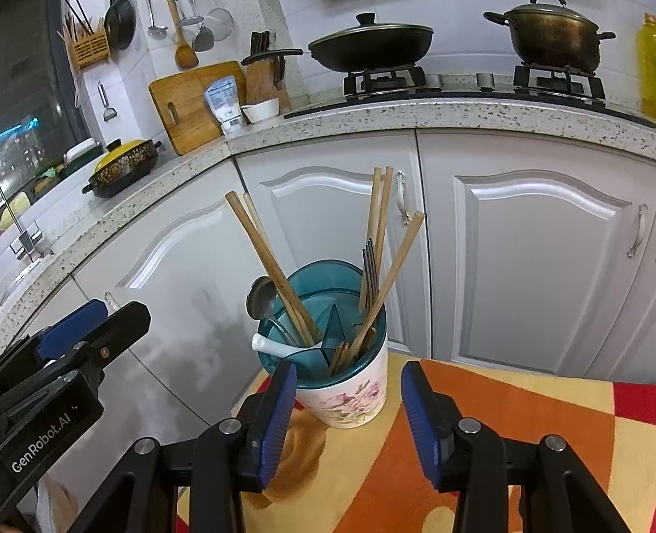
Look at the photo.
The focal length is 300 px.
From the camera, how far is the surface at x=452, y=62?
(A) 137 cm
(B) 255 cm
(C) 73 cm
(C) 73 cm
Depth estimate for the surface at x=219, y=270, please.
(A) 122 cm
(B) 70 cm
(B) 70 cm
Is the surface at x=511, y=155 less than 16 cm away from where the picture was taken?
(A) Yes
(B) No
(B) No
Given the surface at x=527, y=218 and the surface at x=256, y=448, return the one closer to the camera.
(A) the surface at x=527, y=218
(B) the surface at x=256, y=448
(B) the surface at x=256, y=448
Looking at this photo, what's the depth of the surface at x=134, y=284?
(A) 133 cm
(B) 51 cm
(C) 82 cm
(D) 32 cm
(B) 51 cm
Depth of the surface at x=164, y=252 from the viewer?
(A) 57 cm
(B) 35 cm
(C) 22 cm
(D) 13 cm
(A) 57 cm
